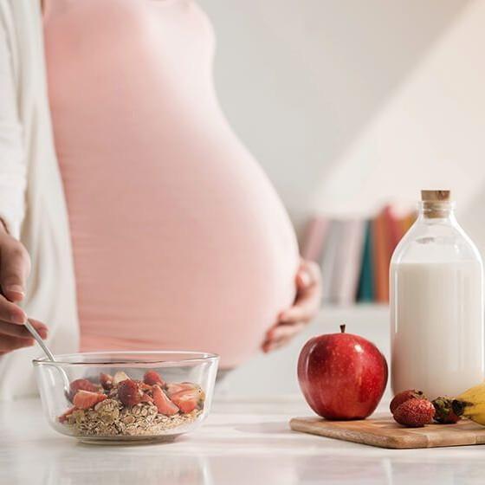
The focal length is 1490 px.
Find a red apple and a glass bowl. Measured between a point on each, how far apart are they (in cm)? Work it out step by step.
Red apple: pixel (342, 375), depth ≈ 136.8 cm
Glass bowl: pixel (126, 393), depth ≈ 126.5 cm
Gap across the image ≈ 19.1 cm
Depth gap = 136.8 − 126.5 = 10.3 cm
Straight-line distance = √(gap across the image² + depth gap²) = √(19.1² + 10.3²) = 21.7 cm
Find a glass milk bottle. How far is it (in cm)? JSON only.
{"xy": [436, 303], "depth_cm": 139.3}
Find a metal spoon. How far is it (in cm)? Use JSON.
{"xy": [49, 358], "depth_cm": 135.0}
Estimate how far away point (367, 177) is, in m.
3.64
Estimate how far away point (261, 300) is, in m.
2.08
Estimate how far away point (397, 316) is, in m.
1.41
